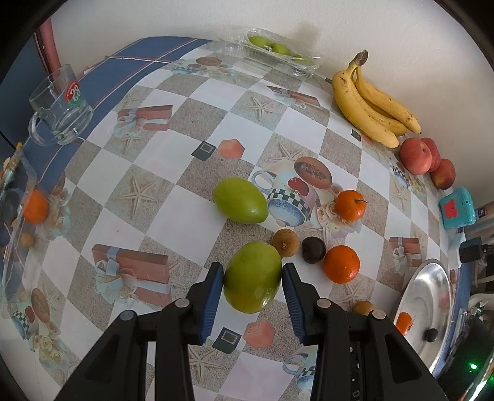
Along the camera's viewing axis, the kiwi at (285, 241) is 167 mm out.
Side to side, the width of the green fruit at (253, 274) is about 35 mm.
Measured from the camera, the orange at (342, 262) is 162 mm away.
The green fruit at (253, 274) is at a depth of 108 mm.
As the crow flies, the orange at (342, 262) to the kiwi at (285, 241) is 59 mm.
